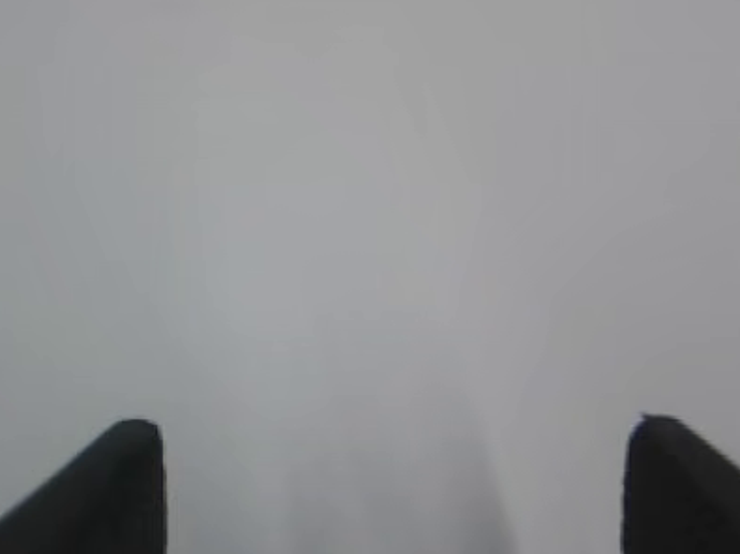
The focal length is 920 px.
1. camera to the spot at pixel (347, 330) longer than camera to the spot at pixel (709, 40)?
no
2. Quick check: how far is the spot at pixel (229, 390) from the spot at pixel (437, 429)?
Estimated: 4.2 cm.
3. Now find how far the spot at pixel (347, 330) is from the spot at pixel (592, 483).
About 5.7 cm.
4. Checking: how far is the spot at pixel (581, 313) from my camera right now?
Close to 19.8 cm.
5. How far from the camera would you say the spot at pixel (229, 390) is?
18.5 cm, roughly.
